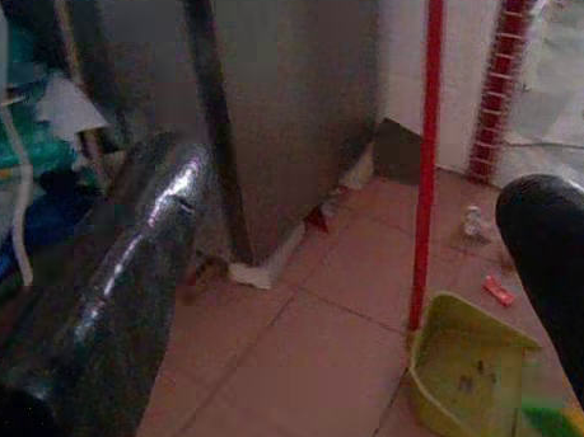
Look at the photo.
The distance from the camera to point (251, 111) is 87.5 cm.
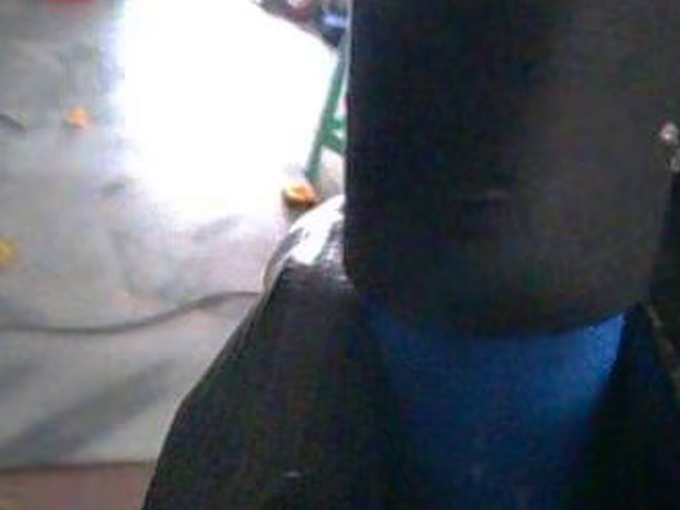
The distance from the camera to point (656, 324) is 6.9 cm.
